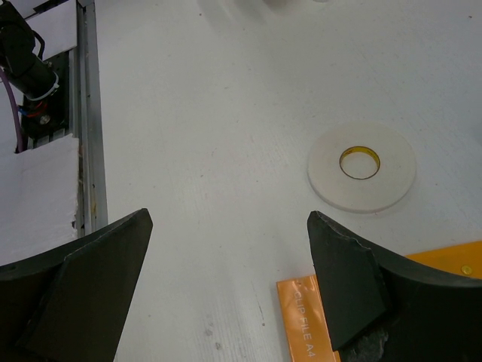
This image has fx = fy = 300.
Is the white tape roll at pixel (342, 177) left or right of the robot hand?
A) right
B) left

A) right

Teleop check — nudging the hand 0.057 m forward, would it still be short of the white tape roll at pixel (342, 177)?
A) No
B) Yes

B) Yes

